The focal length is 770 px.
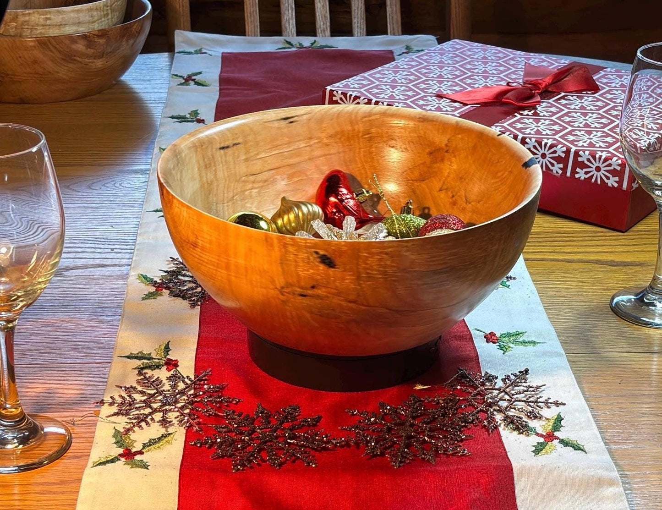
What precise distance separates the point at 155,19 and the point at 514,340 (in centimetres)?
207

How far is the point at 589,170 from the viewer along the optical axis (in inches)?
33.2

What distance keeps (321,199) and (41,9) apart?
60cm

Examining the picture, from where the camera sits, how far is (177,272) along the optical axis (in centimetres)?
75

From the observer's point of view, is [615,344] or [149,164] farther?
[149,164]

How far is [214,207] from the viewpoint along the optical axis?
69 centimetres

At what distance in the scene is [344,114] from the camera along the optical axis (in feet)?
2.38

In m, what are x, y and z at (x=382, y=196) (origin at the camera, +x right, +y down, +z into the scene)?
(0.05, -0.06, 0.74)

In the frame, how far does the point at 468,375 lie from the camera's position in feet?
1.94

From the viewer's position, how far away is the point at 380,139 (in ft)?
2.41

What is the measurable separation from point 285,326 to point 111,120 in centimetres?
74

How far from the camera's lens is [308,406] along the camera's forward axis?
558 mm

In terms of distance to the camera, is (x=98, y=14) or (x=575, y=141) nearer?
(x=575, y=141)

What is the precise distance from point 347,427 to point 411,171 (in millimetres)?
291

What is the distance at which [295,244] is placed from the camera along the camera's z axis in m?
0.47

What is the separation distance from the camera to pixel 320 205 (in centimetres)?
72

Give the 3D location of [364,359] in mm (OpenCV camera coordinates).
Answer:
(24, 76, 561)

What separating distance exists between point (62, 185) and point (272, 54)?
58 cm

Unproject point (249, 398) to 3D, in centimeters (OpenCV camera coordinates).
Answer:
(-6, 11, 56)

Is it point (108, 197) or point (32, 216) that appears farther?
point (108, 197)

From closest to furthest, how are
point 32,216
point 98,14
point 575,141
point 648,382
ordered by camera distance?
point 32,216
point 648,382
point 575,141
point 98,14

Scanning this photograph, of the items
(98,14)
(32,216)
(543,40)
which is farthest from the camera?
(543,40)

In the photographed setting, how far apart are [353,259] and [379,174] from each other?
0.98 feet
